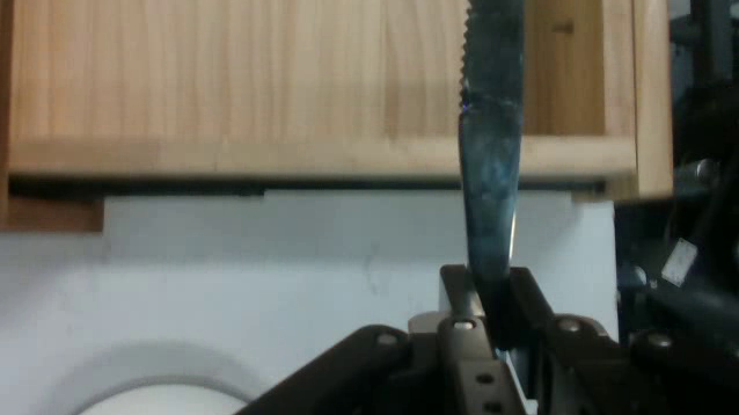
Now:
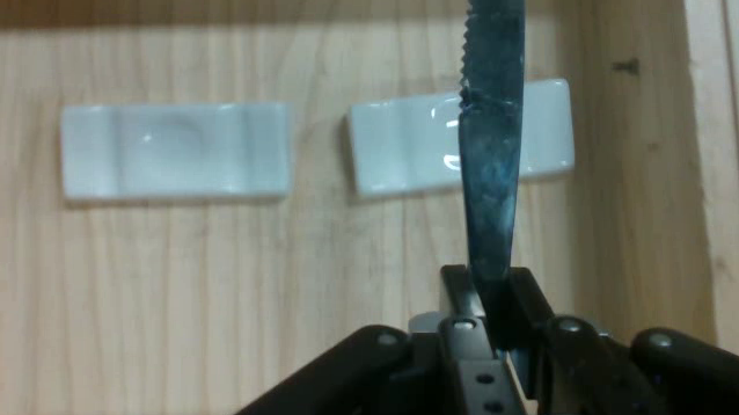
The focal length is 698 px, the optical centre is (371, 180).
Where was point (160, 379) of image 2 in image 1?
[191, 54]
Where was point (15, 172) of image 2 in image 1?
out of view
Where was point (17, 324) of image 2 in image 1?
[80, 7]
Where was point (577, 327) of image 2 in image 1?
on the gripper
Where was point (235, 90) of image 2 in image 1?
out of view
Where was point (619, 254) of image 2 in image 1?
out of view
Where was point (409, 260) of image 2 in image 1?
out of view
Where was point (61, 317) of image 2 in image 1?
[115, 3]
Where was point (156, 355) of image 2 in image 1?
[188, 36]
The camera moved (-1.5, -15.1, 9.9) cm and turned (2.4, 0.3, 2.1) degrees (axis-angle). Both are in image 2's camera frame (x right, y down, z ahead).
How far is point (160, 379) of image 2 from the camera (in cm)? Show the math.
In image 1: (191, 54)
Lens distortion: small
Corrected for the turn = (191, 54) rotated by (-2.4, -0.3, -2.1) degrees = (184, 91)
Parallax in y = 91 - 379 = -288 px
Pixels from centre = 91 - 180 = -89 px
Depth = (focal length * move down - pixels from centre * move ahead) / parallax = (698 * (-15.1) - (-89) * 9.9) / (-288) = (-10539.8 - (-881.1)) / (-288) = -9658.7 / (-288) = 33.5 cm
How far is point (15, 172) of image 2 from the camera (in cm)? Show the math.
In image 1: out of view, so can't triangulate
Estimated depth ≈ 34.4 cm
